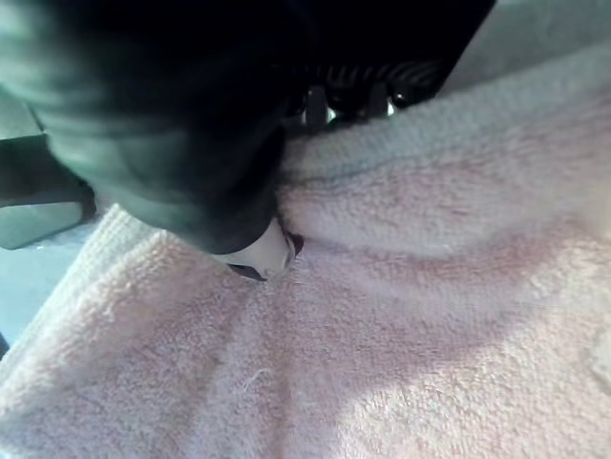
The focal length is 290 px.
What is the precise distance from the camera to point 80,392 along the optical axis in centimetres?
10.5

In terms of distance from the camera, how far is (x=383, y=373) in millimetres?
107

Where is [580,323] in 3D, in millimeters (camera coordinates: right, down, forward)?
(104, 31, 105)

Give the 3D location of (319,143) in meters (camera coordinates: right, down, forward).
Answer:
(0.006, -0.028, 0.087)

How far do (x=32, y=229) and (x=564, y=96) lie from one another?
8.64 inches

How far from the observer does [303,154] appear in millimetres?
87

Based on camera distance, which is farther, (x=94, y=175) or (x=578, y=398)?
(x=578, y=398)

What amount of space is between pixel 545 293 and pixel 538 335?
0.054ft

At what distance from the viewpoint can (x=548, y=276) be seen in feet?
0.337

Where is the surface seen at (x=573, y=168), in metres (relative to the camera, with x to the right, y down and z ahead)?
(0.095, -0.024, 0.099)

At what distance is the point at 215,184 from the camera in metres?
0.061

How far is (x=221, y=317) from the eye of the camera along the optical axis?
0.108 metres

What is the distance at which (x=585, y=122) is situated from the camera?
9.5 cm

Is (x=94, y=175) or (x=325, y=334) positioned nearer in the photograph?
(x=94, y=175)

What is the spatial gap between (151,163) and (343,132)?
0.057 meters

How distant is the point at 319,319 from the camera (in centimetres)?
10.8

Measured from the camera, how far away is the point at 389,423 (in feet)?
0.348

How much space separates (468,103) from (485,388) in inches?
3.91

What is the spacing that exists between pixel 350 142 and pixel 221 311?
2.93 inches

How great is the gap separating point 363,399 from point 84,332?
101 millimetres
